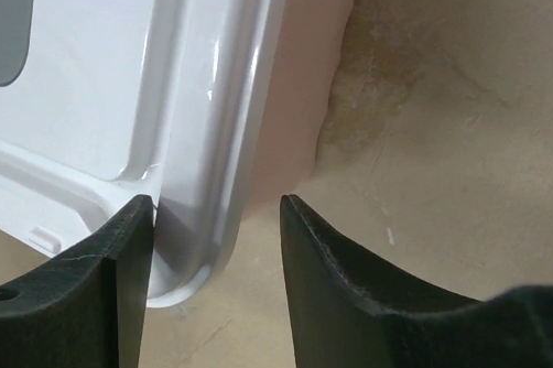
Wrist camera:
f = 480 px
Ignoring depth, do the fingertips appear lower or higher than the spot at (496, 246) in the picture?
Higher
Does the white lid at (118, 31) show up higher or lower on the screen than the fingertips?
Higher
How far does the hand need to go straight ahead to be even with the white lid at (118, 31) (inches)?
1.8 in
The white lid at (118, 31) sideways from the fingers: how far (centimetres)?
Left 3.2 cm
